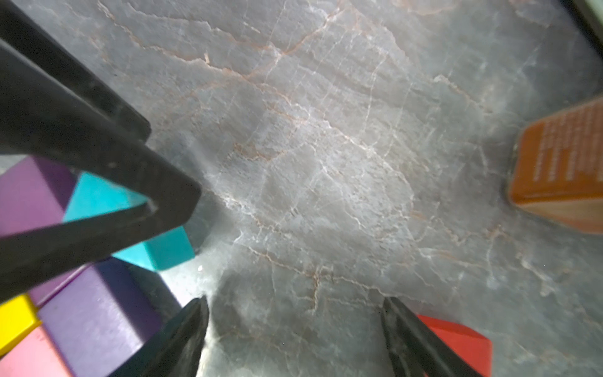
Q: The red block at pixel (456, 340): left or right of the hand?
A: Right
